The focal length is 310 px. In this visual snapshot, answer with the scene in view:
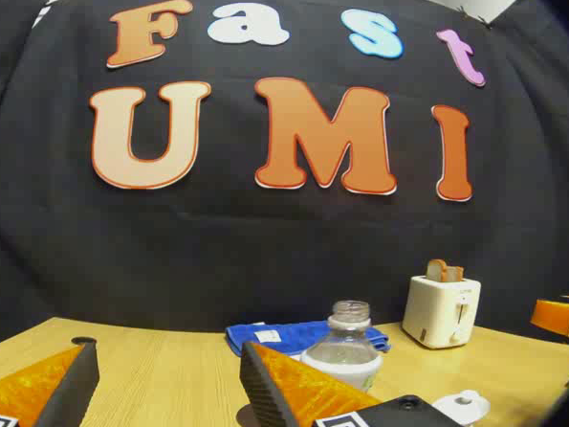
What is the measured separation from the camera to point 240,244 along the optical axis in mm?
723

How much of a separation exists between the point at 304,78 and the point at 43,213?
0.857 m

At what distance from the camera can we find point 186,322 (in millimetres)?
696

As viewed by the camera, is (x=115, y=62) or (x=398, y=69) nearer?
(x=115, y=62)

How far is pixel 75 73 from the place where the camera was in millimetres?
700

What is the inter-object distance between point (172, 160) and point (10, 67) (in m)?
0.763

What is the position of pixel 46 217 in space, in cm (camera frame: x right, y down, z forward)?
(-62.3, 1.1, 63.0)

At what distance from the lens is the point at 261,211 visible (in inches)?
28.83

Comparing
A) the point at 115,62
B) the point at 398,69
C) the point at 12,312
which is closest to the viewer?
the point at 12,312

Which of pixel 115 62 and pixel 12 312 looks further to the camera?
pixel 115 62

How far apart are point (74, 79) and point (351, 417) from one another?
1051 millimetres

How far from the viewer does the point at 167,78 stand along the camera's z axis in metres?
0.747

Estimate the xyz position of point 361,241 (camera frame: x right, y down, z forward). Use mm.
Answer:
(204, 79, 780)

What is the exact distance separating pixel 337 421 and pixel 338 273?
2.292 feet

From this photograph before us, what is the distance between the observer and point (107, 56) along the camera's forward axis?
0.726 metres

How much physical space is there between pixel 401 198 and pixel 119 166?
77.3cm

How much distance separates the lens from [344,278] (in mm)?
765

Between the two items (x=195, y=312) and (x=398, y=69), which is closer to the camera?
(x=195, y=312)

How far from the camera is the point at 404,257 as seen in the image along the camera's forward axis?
82.4 centimetres

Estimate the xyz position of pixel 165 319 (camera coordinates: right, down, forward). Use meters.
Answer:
(-0.282, 0.307, 0.686)

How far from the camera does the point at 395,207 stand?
32.39 inches

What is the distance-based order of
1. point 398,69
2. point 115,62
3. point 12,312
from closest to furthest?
point 12,312
point 115,62
point 398,69

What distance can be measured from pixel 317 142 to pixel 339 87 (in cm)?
23.2
